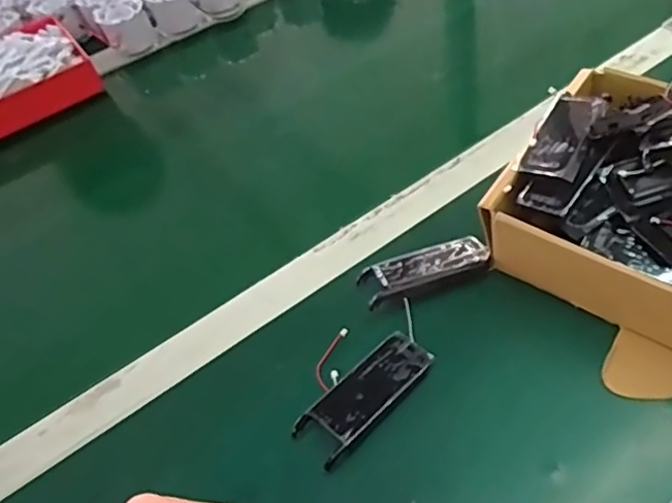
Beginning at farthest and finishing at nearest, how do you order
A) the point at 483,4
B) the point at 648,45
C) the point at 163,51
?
the point at 483,4, the point at 163,51, the point at 648,45

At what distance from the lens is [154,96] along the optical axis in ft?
2.771

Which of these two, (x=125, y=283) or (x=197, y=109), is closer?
(x=197, y=109)

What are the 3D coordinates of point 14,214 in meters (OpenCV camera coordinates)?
(-0.393, -0.046, 0.836)

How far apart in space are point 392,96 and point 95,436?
80.4cm

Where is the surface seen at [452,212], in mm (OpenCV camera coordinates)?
(108, -35, 549)

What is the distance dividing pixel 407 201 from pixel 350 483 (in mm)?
258

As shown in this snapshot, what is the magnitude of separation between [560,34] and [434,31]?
124.3 centimetres

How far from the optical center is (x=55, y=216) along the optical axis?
880 millimetres

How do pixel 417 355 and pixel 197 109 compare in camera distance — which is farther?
pixel 197 109

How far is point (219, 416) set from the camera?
0.477 metres

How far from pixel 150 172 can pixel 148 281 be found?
236 mm

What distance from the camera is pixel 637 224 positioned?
0.412 meters

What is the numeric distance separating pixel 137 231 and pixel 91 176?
0.159 m

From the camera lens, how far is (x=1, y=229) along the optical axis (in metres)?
0.848

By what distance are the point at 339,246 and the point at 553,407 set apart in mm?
229

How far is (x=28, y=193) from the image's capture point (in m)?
0.814

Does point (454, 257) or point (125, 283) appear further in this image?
point (125, 283)

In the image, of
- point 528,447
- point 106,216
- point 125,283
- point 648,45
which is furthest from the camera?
point 125,283

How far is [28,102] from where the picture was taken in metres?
0.740

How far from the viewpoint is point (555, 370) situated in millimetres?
437

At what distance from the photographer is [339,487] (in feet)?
1.399

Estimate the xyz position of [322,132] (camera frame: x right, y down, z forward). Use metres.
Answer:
(-0.018, -0.205, 1.068)
